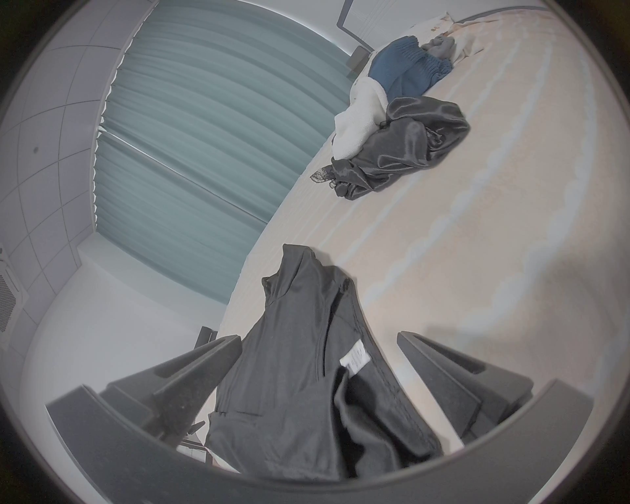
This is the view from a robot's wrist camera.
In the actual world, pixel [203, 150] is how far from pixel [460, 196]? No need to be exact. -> It's about 182 centimeters.
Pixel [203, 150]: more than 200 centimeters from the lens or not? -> No
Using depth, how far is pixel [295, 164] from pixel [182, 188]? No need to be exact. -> Roughly 119 centimeters.
